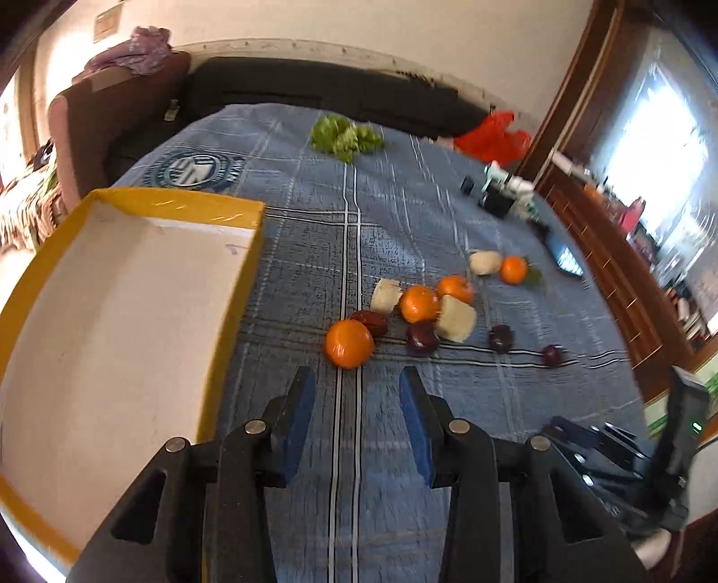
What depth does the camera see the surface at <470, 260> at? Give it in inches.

Its depth is about 12.9 in.

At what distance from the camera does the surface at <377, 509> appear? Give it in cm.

I'd estimate 14.2 cm.

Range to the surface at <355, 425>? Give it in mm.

Close to 178 mm.

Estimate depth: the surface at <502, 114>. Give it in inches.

Around 33.9 in.

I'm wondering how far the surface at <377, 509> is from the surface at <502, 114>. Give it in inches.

~52.6 in

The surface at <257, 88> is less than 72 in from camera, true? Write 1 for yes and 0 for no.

1

